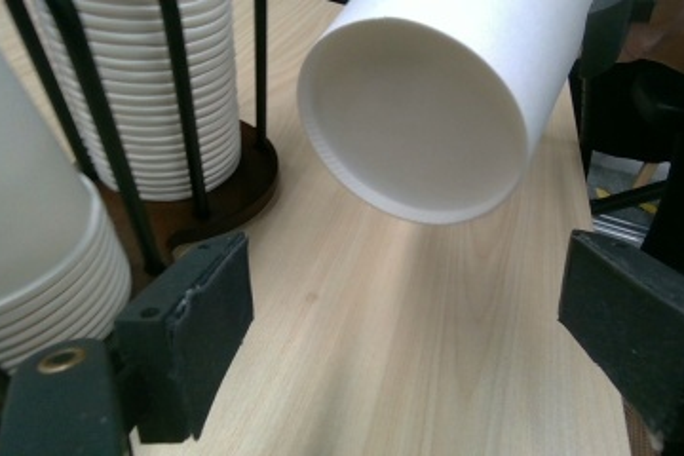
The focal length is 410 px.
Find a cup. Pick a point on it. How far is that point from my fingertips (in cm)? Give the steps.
Where the fingertips would meet: pixel (402, 255), depth ≈ 11.4 cm
Cup: pixel (439, 97), depth ≈ 8.6 cm
Forward = object depth − fingertip depth = 8.6 − 11.4 = -2.8 cm
Right of the fingertips ≈ 0.6 cm
Down from the fingertips ≈ -3.5 cm
Distance = √(forward² + right² + down²) = √((-2.8)² + 0.6² + (-3.5)²) = 4.5 cm
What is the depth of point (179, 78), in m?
0.152
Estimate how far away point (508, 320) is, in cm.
20.9
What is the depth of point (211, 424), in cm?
15.2
